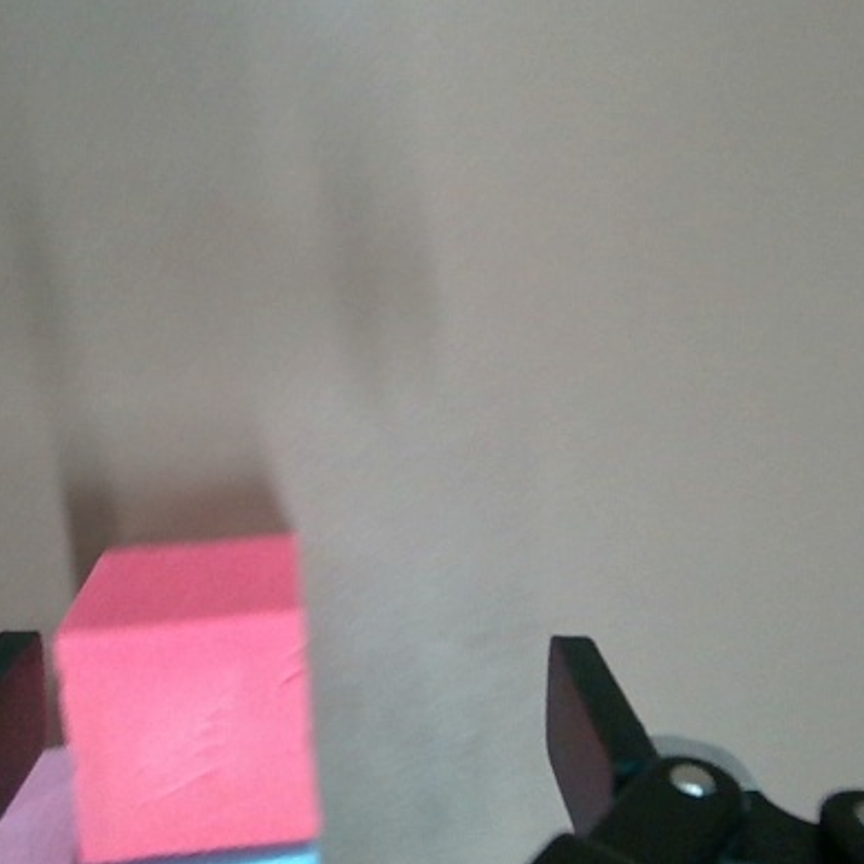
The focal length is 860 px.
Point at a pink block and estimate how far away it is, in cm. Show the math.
Location: (182, 639)
Edge pixels: (64, 712), (308, 685)
Apparent size = √((308 - 64)² + (712 - 685)²) = 245 px
Actual size ≈ 5.5 cm
Distance = focal length × actual size / apparent size = 860 × 5.5 / 245 = 19.3 cm
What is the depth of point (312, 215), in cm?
25.5
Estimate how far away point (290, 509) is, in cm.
26.5
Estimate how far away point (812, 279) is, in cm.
27.0
